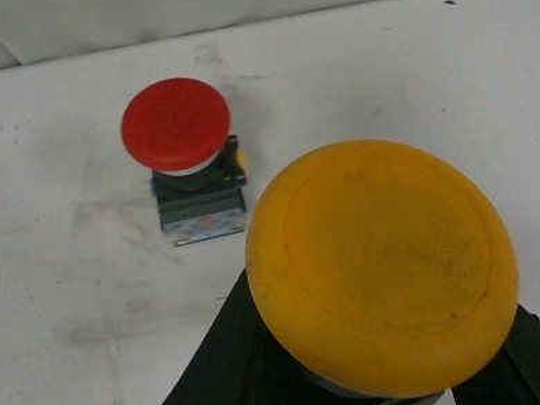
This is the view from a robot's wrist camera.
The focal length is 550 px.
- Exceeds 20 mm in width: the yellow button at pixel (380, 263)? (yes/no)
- Yes
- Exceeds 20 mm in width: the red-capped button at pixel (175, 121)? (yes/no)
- Yes
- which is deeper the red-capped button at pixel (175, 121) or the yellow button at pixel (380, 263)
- The red-capped button
